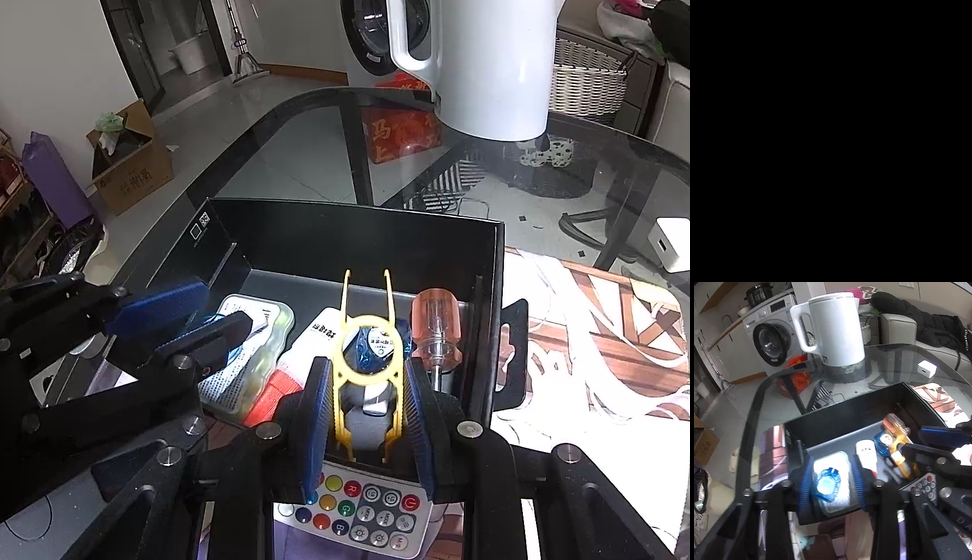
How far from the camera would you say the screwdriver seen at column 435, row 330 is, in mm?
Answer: 169 millimetres
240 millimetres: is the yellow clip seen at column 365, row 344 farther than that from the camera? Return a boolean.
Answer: false
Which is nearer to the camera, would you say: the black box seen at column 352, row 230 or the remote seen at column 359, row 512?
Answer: the remote
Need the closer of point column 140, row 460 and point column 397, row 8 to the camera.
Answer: point column 140, row 460
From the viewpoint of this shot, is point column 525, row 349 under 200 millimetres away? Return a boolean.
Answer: true
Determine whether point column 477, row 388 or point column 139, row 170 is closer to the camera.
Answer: point column 477, row 388
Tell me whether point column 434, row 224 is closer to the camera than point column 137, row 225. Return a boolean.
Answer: true
